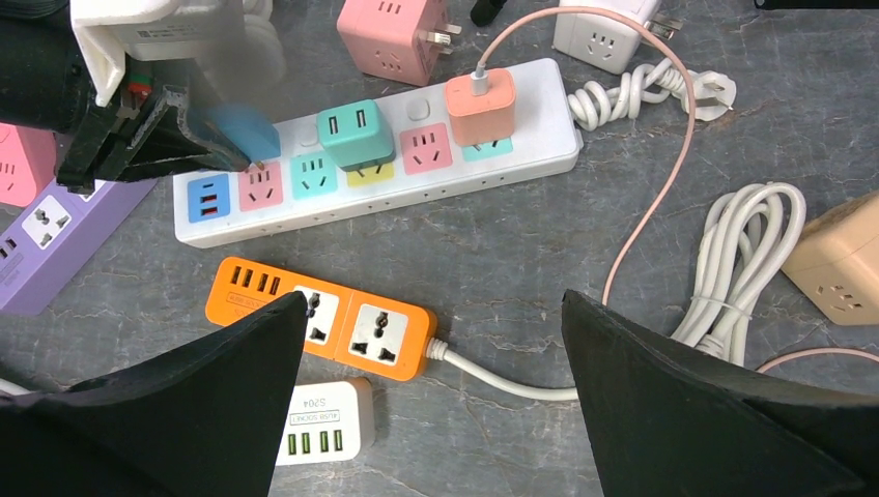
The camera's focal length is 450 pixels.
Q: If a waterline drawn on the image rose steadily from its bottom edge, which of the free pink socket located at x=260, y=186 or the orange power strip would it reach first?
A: the orange power strip
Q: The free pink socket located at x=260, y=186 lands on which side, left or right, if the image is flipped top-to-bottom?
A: left
